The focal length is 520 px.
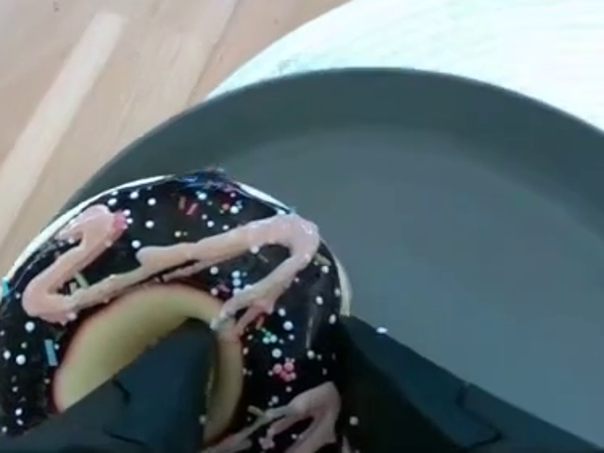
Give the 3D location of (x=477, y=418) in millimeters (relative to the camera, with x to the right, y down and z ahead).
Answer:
(22, 24, 67)

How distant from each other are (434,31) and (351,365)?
0.457ft

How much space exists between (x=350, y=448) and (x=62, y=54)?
15.7 cm

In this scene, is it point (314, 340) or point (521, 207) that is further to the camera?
point (521, 207)

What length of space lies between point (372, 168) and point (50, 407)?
0.353 feet

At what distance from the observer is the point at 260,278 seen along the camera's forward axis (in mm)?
102

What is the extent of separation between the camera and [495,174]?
0.164 m

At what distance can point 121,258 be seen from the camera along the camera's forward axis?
10.1cm

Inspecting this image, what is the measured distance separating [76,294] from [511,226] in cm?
12.1

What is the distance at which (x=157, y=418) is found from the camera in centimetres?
6.1

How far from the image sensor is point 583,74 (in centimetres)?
19.0

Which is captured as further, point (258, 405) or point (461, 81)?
point (461, 81)

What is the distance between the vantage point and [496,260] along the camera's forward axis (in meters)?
0.155

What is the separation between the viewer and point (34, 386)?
9.6 centimetres

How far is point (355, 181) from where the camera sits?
15.6cm

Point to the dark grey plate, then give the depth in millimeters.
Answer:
[511,247], 157 millimeters

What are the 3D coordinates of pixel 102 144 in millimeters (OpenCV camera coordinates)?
(-64, -26, 161)

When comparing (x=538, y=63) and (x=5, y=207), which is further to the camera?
(x=538, y=63)
